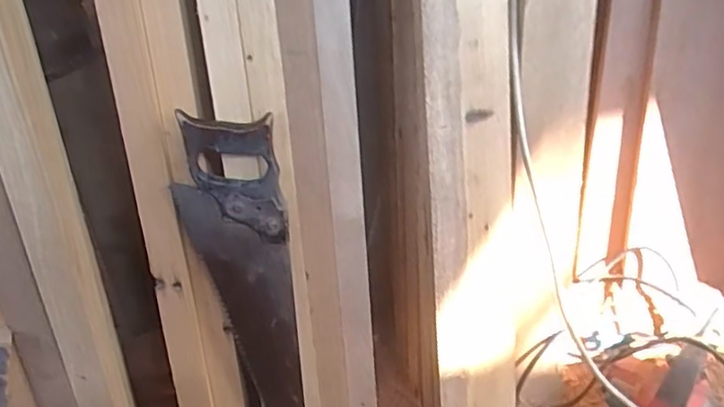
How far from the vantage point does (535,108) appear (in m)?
0.767

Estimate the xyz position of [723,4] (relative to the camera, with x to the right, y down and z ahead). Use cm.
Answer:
(59.7, -32.5, 102.8)

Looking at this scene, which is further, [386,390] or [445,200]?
[386,390]

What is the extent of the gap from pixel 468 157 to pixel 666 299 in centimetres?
52.3

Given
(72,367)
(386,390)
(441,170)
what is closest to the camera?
(72,367)

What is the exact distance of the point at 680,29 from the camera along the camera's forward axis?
3.394 feet

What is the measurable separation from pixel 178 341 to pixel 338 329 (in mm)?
188

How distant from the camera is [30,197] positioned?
0.555 metres

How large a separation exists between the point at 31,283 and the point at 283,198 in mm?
256

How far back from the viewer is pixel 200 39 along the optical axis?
60.2 cm

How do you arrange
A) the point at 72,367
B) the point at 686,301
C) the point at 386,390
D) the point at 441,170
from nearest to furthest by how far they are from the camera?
the point at 72,367
the point at 441,170
the point at 386,390
the point at 686,301

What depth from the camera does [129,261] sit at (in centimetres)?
92.6

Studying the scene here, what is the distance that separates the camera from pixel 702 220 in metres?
1.079

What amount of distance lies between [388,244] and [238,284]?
1.113ft

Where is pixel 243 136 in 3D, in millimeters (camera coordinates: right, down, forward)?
(-117, -65, 602)

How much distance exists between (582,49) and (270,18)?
0.385 meters

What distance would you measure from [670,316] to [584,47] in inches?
20.77

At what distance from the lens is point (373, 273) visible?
99.2 cm

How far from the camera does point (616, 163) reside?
1066 millimetres

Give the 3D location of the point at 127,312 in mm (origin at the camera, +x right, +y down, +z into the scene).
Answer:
(-373, 174, 955)

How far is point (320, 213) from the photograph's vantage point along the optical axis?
2.190ft

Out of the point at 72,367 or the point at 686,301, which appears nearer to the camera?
the point at 72,367
